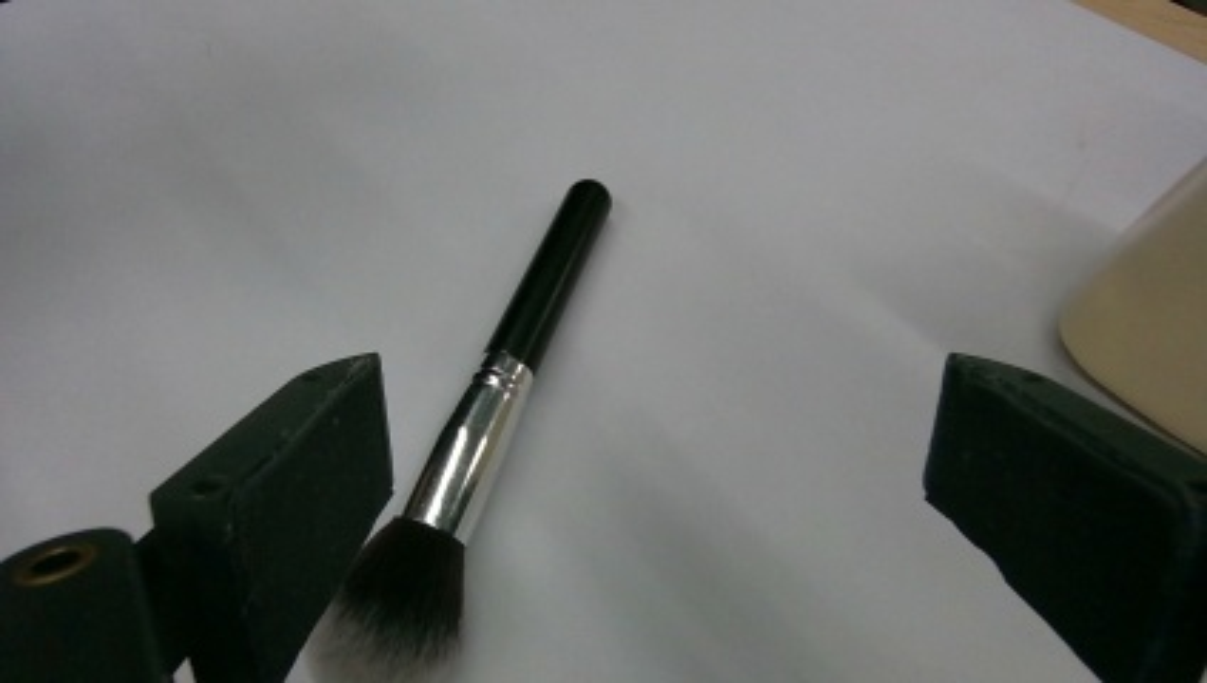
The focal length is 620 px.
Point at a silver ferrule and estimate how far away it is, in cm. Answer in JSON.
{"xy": [459, 476], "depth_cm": 15.4}
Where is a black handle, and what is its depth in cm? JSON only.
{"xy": [525, 328], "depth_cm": 18.0}
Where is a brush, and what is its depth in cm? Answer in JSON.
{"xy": [391, 621], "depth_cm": 13.4}
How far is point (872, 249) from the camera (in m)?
0.221
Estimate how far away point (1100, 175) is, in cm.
24.7
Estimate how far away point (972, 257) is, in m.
0.221
